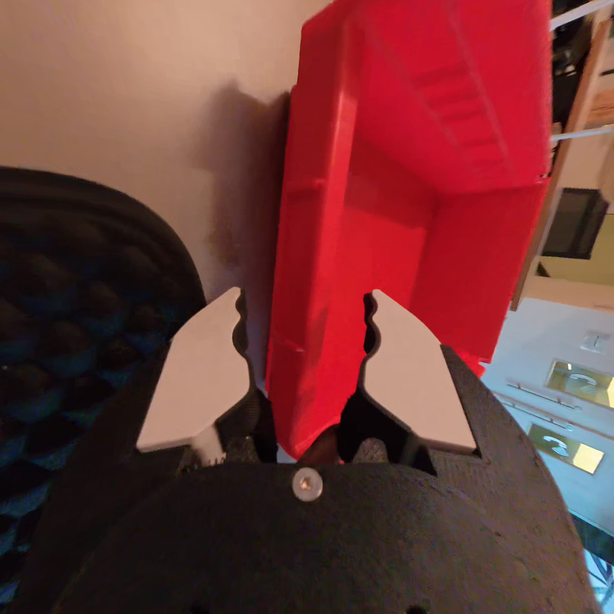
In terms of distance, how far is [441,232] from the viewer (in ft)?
1.07

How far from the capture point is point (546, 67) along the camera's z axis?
11.7 cm

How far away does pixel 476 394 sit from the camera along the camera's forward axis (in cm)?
7.3

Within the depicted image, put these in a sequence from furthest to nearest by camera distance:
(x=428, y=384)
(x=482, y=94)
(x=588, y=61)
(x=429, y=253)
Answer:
(x=588, y=61)
(x=429, y=253)
(x=482, y=94)
(x=428, y=384)

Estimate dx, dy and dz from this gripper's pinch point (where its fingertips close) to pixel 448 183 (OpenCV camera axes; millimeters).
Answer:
(151, -124, 130)

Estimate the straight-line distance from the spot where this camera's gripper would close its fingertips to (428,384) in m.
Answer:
0.08

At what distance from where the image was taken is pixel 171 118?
106 mm

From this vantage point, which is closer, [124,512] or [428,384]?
[124,512]

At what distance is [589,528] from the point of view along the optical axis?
12.178 feet

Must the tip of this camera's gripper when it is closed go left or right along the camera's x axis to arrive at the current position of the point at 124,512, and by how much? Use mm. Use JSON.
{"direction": "left", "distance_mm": 34}

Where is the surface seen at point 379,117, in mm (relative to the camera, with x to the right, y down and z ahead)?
(45, -118, 160)

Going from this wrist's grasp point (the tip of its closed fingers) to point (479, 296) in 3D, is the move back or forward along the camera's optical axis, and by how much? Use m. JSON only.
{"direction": "forward", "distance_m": 0.161}

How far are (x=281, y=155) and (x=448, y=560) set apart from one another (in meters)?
0.17

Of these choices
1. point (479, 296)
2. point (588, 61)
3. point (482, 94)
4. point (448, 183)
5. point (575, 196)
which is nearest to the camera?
point (482, 94)

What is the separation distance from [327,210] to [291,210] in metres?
0.02

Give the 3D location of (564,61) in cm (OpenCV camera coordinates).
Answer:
(135.5, -129.3, 135.7)

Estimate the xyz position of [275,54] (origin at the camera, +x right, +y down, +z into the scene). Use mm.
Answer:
(-16, -128, 131)

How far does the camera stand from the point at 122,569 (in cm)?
4.0

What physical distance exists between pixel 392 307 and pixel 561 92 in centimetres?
182.6

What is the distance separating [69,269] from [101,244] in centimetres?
1.2

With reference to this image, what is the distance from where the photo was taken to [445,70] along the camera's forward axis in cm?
11.9

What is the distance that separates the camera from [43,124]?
3.23 inches

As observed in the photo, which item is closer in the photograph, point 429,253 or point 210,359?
point 210,359

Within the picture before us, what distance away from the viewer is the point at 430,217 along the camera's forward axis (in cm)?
31.7

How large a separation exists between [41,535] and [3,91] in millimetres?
115
